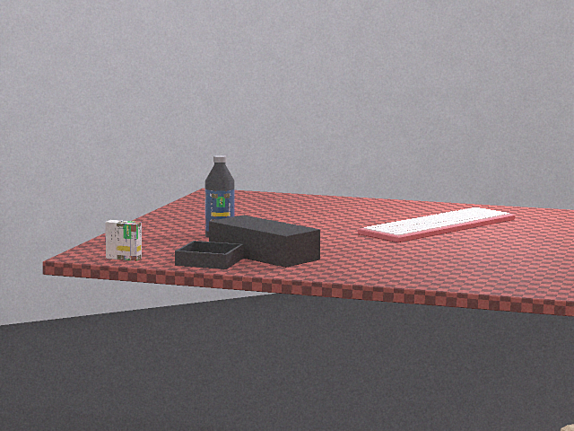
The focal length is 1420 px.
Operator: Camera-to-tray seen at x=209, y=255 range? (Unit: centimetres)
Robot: 299 cm
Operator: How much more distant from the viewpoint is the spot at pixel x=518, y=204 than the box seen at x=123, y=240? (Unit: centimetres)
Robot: 343 cm
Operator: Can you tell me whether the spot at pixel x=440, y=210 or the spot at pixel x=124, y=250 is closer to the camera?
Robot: the spot at pixel x=124, y=250
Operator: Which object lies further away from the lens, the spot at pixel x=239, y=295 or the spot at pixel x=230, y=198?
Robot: the spot at pixel x=239, y=295
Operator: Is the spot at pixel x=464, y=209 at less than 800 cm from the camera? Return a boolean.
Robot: true
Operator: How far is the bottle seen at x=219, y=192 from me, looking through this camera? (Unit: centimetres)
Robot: 328 cm
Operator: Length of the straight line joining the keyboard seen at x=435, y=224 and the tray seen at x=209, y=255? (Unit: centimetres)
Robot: 67 cm
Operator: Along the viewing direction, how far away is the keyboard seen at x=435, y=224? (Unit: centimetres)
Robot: 340 cm
